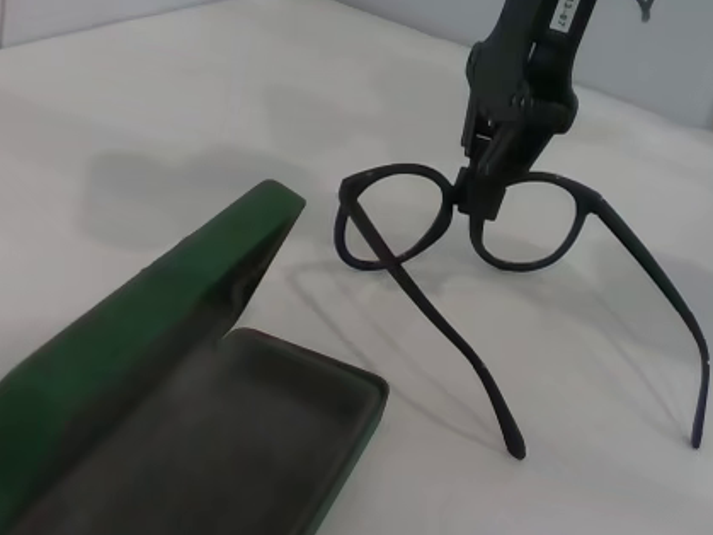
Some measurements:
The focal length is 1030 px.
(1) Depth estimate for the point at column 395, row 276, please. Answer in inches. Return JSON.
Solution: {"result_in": 17.9}
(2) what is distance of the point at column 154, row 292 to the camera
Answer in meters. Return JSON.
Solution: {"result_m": 0.292}
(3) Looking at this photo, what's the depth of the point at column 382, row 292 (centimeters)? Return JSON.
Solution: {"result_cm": 48.4}
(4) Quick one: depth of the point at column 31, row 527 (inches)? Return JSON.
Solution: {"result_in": 12.0}
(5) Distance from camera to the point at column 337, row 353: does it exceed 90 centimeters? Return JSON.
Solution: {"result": false}
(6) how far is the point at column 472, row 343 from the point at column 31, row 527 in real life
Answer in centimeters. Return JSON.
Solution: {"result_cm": 21.6}
